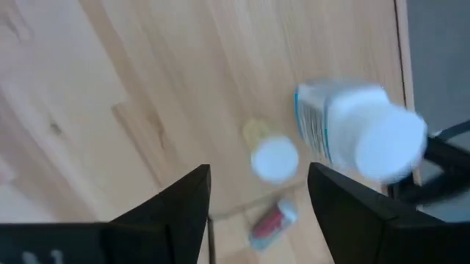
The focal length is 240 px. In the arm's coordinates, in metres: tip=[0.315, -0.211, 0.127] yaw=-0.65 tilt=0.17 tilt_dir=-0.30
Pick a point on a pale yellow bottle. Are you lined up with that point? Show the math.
Pale yellow bottle: at (275, 154)
Where the gripper would land: (233, 124)
Offset right in the image ≈ 0.014 m
Offset up in the image ≈ -0.002 m
Image right, in the arm's axes = (cos(yaw), sin(yaw)) = (cos(-0.65), sin(-0.65)) = (0.796, -0.605)
Image up, in the arm's axes = (-sin(yaw), cos(yaw)) = (0.605, 0.796)
Move = offset right × image right + offset up × image up = 0.014 × (0.796, -0.605) + (-0.002) × (0.605, 0.796) = (0.010, -0.010) m
New position = tip + move = (0.315, -0.211) + (0.010, -0.010) = (0.325, -0.221) m
Length of the move = √(0.010² + (-0.010)²) = 0.014 m
Lined up (within 0.02 m)? 0.014 < 0.02, so yes
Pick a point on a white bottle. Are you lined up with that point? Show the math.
White bottle: at (361, 130)
Where the gripper would land: (233, 124)
Offset right in the image ≈ 0.050 m
Offset up in the image ≈ 0.017 m (measured in the arm's xy plane; from this camera angle, the point appears below the landing spot)
Image right, in the arm's axes = (cos(yaw), sin(yaw)) = (cos(-0.65), sin(-0.65)) = (0.796, -0.605)
Image up, in the arm's axes = (-sin(yaw), cos(yaw)) = (0.605, 0.796)
Move = offset right × image right + offset up × image up = 0.050 × (0.796, -0.605) + 0.017 × (0.605, 0.796) = (0.050, -0.017) m
New position = tip + move = (0.315, -0.211) + (0.050, -0.017) = (0.365, -0.228) m
Length of the move = √(0.050² + (-0.017)²) = 0.053 m
Lined up (within 0.02 m)? 0.053 ≥ 0.02, so no
